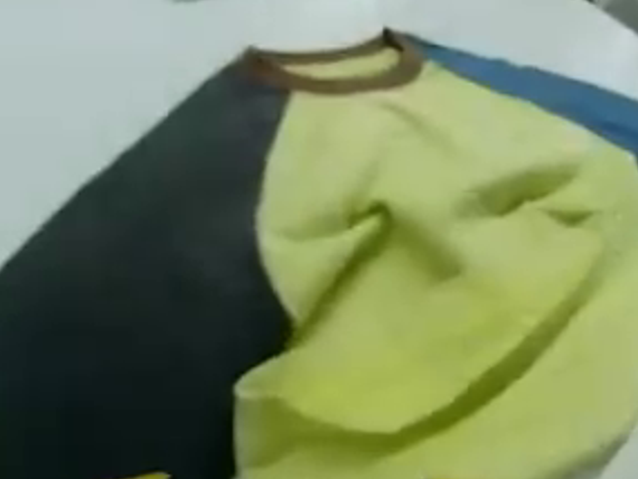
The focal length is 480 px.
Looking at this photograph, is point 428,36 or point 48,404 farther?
point 428,36

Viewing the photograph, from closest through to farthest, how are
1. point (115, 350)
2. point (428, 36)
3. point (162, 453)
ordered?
1. point (162, 453)
2. point (115, 350)
3. point (428, 36)

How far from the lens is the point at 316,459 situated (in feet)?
0.45

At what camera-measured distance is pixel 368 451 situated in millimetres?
139

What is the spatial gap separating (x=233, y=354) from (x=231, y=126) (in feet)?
0.44

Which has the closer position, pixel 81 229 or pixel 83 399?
pixel 83 399

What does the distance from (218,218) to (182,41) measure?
0.18 metres

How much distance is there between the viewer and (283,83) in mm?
281

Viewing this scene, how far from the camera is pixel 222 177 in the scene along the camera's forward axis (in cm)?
22.1

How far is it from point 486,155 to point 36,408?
0.829 ft

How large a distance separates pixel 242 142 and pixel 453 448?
0.578 feet

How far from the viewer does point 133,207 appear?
7.95 inches

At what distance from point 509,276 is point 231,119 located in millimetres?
163

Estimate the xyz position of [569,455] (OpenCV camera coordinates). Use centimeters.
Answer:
(8.8, 7.2, 13.5)

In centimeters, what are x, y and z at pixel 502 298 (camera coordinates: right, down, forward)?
(7.3, 2.2, 17.8)

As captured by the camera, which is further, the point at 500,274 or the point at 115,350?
the point at 500,274

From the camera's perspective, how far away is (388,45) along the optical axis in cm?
34.1

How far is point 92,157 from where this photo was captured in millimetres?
223

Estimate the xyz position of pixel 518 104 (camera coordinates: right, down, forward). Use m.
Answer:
(0.150, -0.104, 0.327)

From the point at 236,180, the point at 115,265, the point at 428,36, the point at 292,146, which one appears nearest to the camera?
the point at 115,265

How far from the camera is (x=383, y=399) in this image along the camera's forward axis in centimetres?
14.5

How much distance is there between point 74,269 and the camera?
17.6 cm

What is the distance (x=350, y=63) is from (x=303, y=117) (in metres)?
0.08
